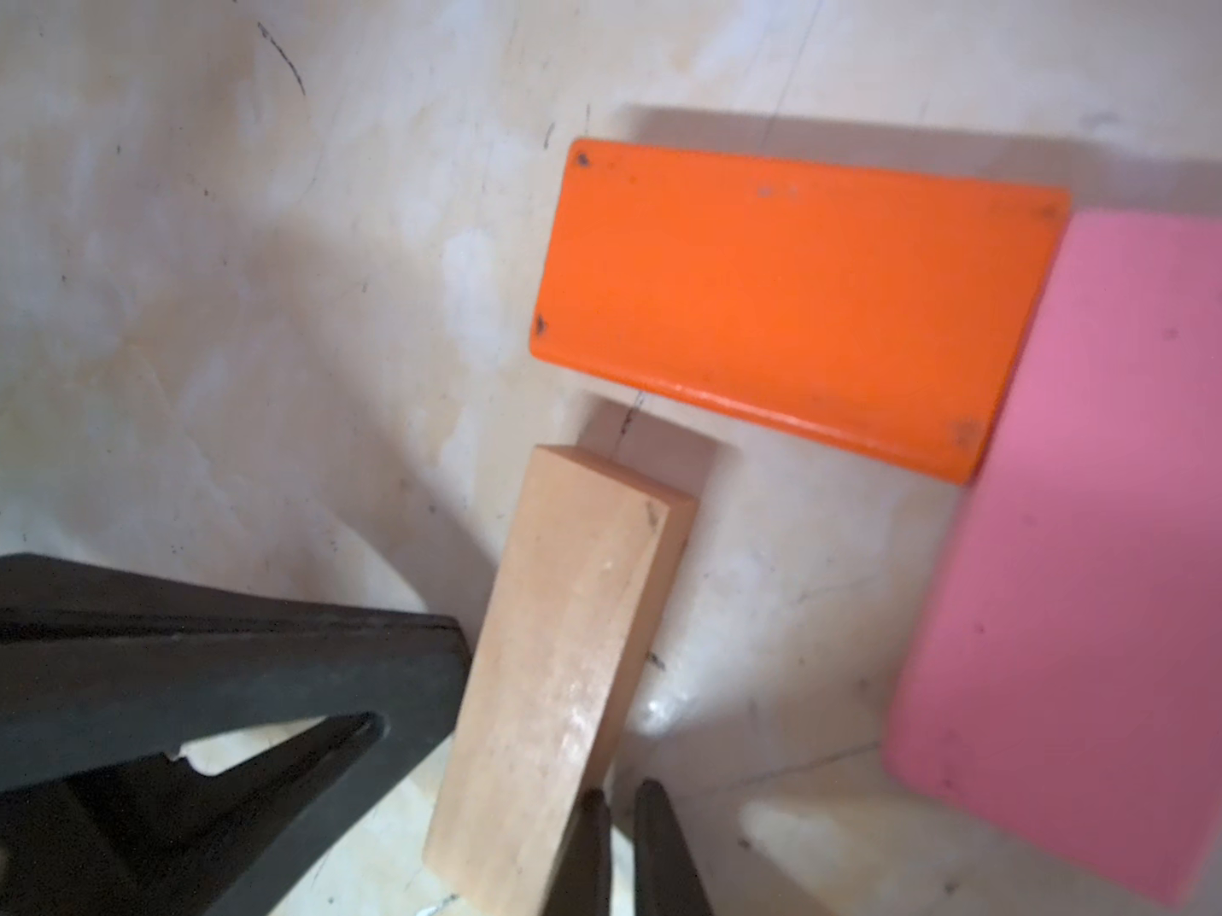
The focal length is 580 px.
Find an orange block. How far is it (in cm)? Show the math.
Position in the image: (821, 300)
Edges: (559, 202), (1022, 340)
Apparent size = √((1022 − 559)² + (340 − 202)²) = 483 px
True size ≈ 5.9 cm
Depth = focal length × true size / apparent size = 580 × 5.9 / 483 = 7.1 cm
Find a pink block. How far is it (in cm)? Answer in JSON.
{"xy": [1219, 386], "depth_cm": 5.2}
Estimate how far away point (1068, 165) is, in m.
0.067
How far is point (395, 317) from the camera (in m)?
0.116
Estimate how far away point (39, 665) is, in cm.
7.3
